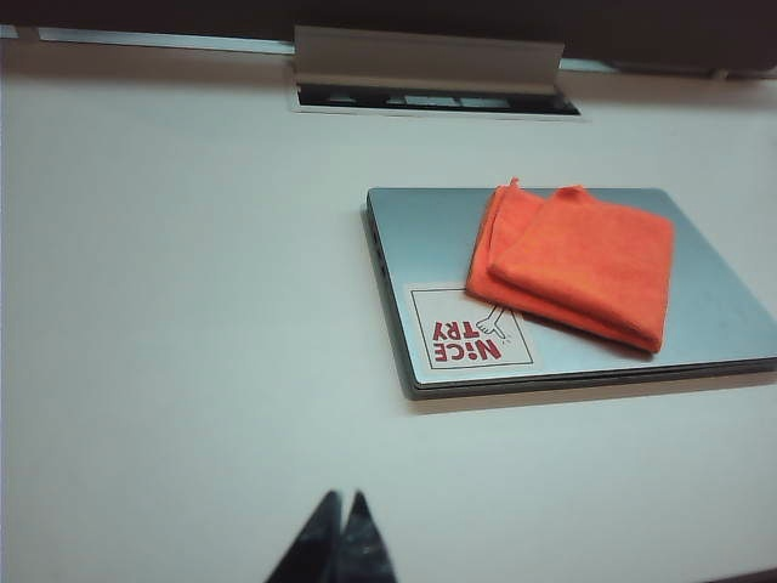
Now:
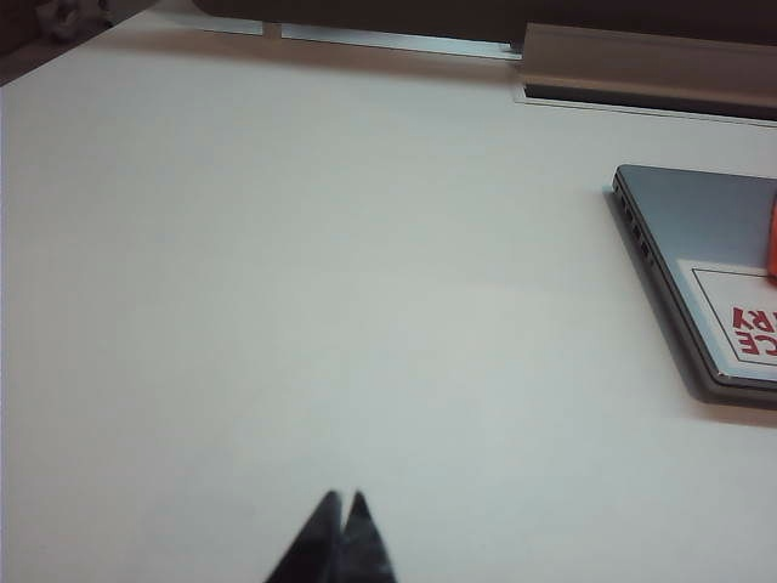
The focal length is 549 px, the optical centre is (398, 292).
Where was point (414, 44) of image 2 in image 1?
[188, 39]
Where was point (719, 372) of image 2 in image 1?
[417, 381]
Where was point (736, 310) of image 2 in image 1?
[437, 324]
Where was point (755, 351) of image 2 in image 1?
[444, 358]
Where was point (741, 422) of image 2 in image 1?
[436, 412]
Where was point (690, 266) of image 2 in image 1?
[410, 288]
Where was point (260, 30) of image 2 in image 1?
[13, 34]
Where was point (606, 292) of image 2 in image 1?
[353, 314]
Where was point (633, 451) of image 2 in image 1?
[358, 453]
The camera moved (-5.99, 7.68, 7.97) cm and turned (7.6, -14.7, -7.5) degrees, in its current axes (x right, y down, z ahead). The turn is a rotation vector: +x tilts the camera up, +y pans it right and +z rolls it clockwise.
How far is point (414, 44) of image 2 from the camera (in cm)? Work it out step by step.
Same point in image 1: (188, 39)
Lens distortion: small
Corrected for the turn = (188, 39) rotated by (-7.6, 14.7, 7.5) degrees = (370, 120)
Parallax in y = 120 - 44 = 76 px
Pixels from centre = 120 - 292 = -172 px
Depth = (focal length * move down - pixels from centre * move ahead) / parallax = (549 * 7.68 - (-172) * 7.97) / 76 = (4216.32 - (-1370.84)) / 76 = 5587.16 / 76 = 73.5 cm
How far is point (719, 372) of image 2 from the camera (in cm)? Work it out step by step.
Same point in image 1: (417, 381)
Lens distortion: small
Corrected for the turn = (417, 381) rotated by (-7.6, 14.7, 7.5) degrees = (547, 475)
Parallax in x = 547 - 719 = -172 px
Pixels from centre = 547 - 398 = 149 px
Depth = (focal length * move right - pixels from centre * move ahead) / parallax = (549 * (-5.99) - 149 * 7.97) / (-172) = (-3288.51 - 1187.53) / (-172) = -4476.04 / (-172) = 26.0 cm
